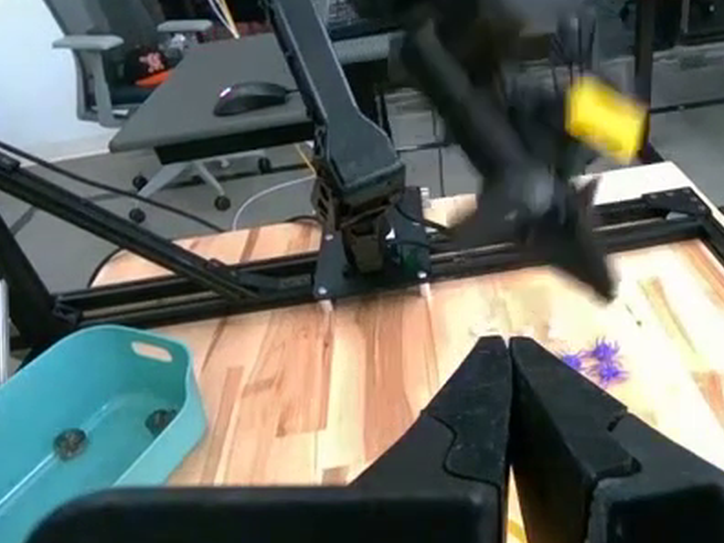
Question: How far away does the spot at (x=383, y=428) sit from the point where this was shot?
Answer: 50.1 cm

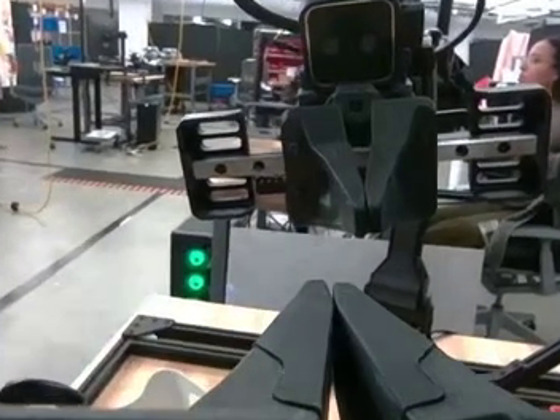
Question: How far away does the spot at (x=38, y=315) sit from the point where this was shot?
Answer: 251.1 cm

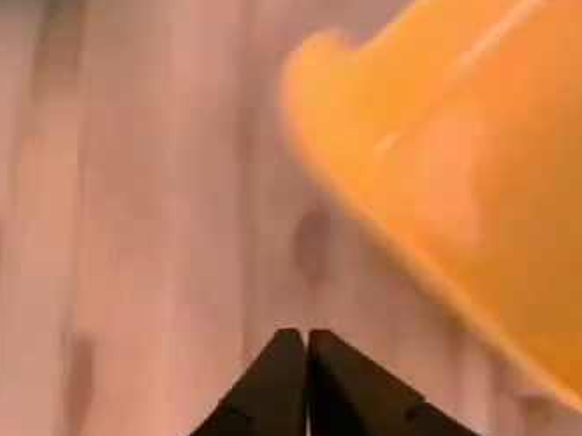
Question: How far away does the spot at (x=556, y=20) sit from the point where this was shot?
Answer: 23.4 cm

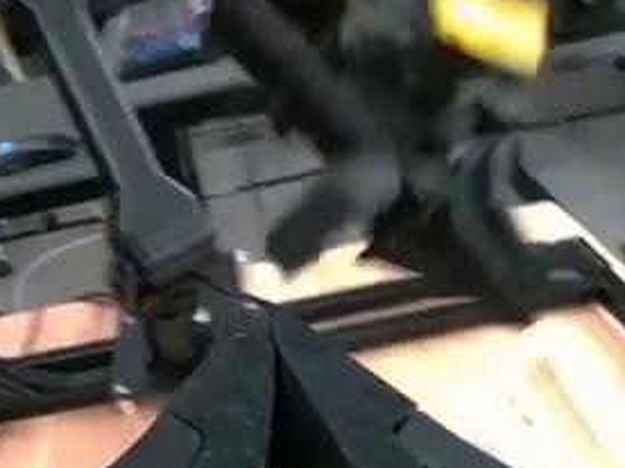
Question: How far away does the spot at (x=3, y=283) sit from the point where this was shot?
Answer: 259.5 cm

